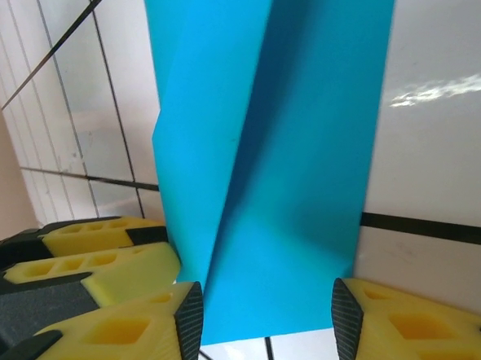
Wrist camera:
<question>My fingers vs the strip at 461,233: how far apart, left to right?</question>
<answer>1.6 inches to the right</answer>
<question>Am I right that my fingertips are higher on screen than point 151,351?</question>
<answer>Yes</answer>
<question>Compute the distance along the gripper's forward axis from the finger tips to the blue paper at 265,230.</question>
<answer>Approximately 0.9 inches</answer>
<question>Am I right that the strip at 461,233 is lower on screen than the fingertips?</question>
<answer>No</answer>
